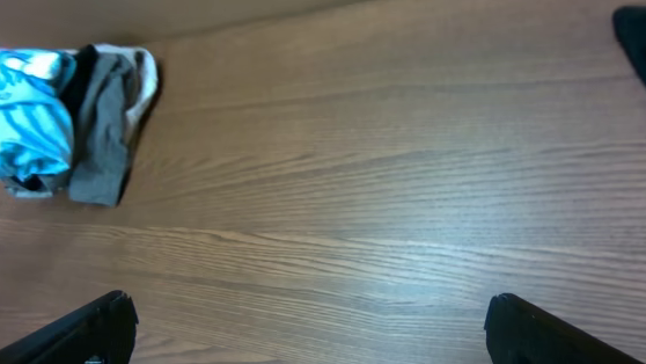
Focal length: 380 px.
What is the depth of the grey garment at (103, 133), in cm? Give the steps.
Real span ≈ 25.6 cm
Opposite edges: (96, 203), (113, 54)
Span in the image = √((113 - 96)² + (203 - 54)²) = 150 px
Distance from the camera = focal length · real span / span in the image = 380 · 25.6 / 150 = 64.9 cm
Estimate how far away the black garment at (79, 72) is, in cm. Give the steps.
Real span ≈ 11.4 cm
Opposite edges: (68, 109), (88, 45)
Span in the image = √((88 - 68)² + (109 - 45)²) = 67 px
Distance from the camera = focal length · real span / span in the image = 380 · 11.4 / 67 = 64.7 cm
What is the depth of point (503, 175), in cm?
45.4
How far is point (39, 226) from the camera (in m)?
0.737
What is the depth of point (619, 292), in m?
0.383
